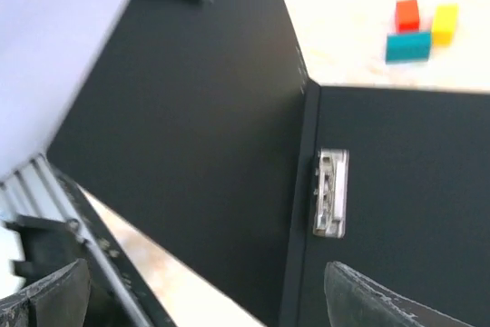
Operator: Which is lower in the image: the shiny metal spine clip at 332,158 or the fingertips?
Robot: the fingertips
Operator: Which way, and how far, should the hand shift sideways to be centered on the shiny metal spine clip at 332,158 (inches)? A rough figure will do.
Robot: 5in to the right
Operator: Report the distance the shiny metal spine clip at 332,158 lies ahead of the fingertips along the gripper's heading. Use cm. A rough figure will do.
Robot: 25cm
